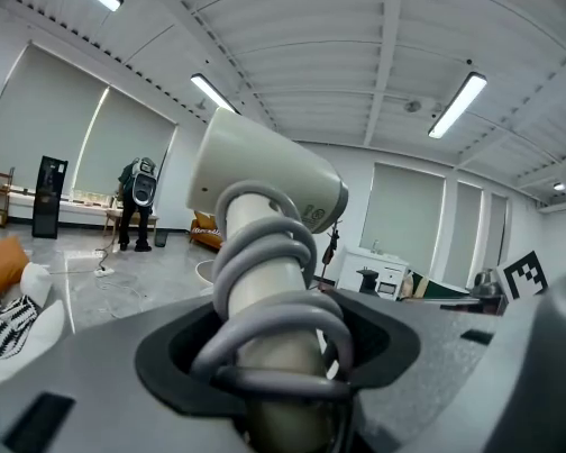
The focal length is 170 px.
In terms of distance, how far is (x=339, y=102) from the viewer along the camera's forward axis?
209.6cm

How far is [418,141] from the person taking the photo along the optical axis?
2.385m

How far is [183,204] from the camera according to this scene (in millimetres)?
3875

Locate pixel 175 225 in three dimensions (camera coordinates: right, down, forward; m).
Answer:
(-2.694, 0.013, 3.821)

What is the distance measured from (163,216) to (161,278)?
2318 millimetres

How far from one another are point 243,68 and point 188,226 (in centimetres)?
387.2

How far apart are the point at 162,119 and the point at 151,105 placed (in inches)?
16.68

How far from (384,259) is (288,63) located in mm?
3134

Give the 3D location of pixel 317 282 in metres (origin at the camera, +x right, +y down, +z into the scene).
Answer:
(0.645, 1.068, 3.116)

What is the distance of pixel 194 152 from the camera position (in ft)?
12.069

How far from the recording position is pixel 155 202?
318.4 cm

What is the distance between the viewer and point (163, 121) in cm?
273.1

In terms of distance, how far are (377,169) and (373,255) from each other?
1.733 metres

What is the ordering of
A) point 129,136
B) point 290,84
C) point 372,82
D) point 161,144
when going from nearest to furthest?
point 372,82
point 290,84
point 129,136
point 161,144

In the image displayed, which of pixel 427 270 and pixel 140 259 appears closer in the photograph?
pixel 140 259

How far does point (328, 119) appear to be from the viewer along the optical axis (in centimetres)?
262.8

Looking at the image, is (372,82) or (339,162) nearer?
(372,82)

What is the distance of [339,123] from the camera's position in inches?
103.78

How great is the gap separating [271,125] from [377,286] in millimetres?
3563

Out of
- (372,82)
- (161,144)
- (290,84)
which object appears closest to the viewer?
(372,82)

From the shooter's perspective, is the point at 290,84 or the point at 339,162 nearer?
the point at 290,84

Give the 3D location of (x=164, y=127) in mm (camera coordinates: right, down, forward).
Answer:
(-2577, -2096, 2815)

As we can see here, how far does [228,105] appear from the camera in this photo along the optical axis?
7.021 ft
